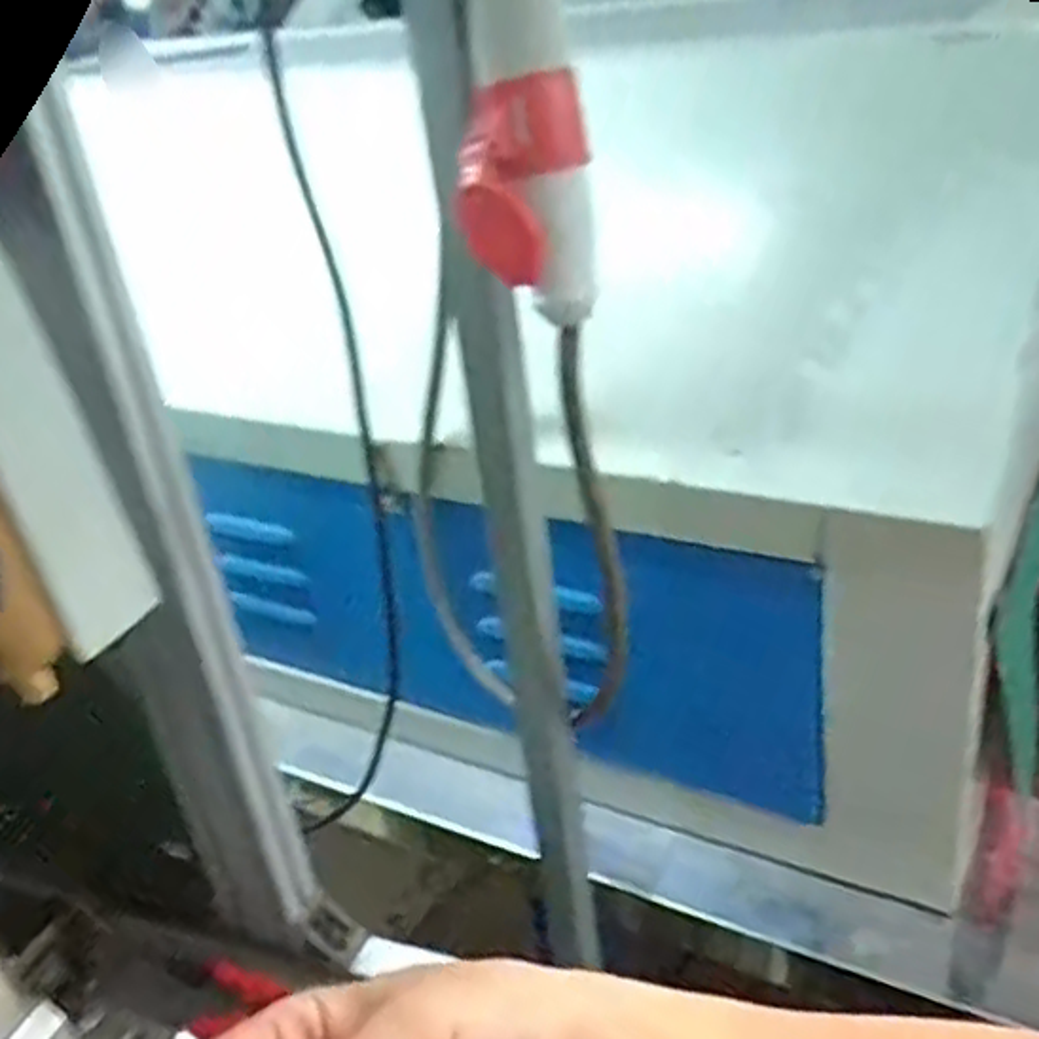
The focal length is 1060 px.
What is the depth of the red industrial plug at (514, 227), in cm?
55.1
